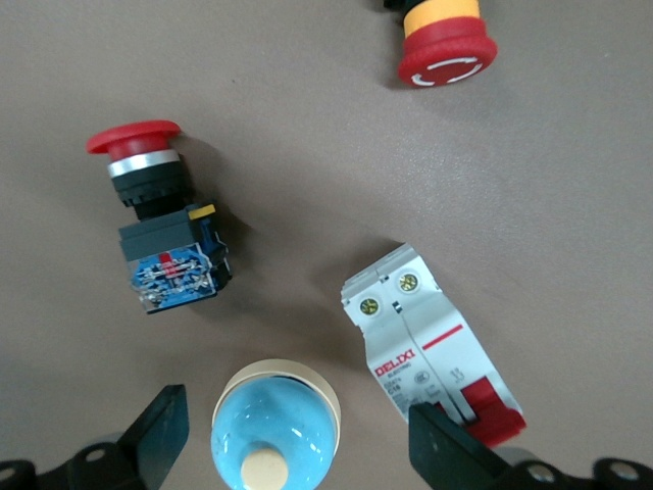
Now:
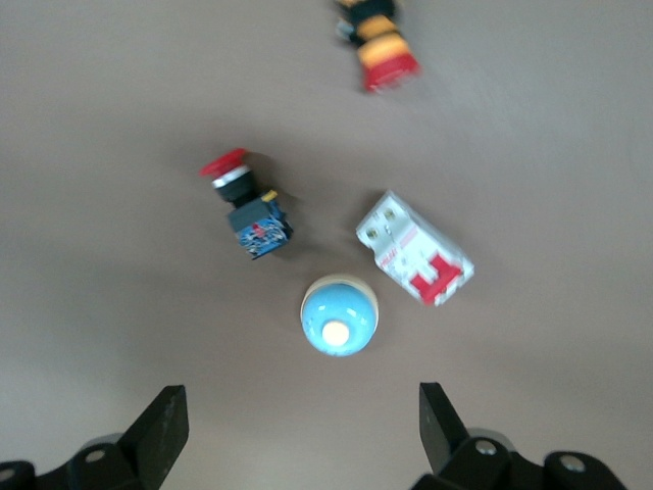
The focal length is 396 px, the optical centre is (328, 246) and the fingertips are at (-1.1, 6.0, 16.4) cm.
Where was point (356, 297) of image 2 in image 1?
[311, 407]
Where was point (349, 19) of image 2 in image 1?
out of view
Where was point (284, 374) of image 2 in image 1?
out of view
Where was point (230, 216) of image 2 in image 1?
[124, 232]
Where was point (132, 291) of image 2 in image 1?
out of view
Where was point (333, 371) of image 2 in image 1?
out of view
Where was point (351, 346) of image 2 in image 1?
out of view
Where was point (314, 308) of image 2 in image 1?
[237, 416]
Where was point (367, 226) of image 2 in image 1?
[364, 291]
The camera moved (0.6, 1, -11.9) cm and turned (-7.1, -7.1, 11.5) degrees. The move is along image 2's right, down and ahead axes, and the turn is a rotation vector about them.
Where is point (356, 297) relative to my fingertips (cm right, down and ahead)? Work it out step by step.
Match in image 1: (311, 407)
Lens distortion: small
Corrected for the turn = (311, 407) rotated by (7.1, 7.1, -11.5) degrees = (386, 349)
Parallax in y = 349 - 297 = 52 px
Pixels from centre = 349 - 246 = 103 px
Depth = (focal length * move down - pixels from centre * move ahead) / parallax = (396 * 1 - 103 * (-11.9)) / 52 = (396 - (-1225.7)) / 52 = 1621.7 / 52 = 31.2 cm
Right of the camera = (x - centre x) * depth / focal length = (356 - 328) * 31.2 / 396 = 2.2 cm
Down from the camera = (y - centre y) * depth / focal length = (297 - 246) * 31.2 / 396 = 4.0 cm
Offset = (right, down, depth) - fingertips = (2.2, 4.0, 31.2) - (-1.1, 6.0, 16.4) = (3.3, -2.0, 14.8) cm
Would the fingertips close on that exact spot? no
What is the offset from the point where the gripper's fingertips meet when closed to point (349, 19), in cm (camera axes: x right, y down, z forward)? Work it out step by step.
Match in image 1: out of view, so can't triangulate
Estimated depth: about 24.7 cm
Right of the camera = (x - centre x) * depth / focal length = (349 - 328) * 24.7 / 396 = 1.3 cm
Down from the camera = (y - centre y) * depth / focal length = (19 - 246) * 24.7 / 396 = -14.2 cm
Offset = (right, down, depth) - fingertips = (1.3, -14.2, 24.7) - (-1.1, 6.0, 16.4) = (2.4, -20.2, 8.3) cm
Would the fingertips close on that exact spot? no
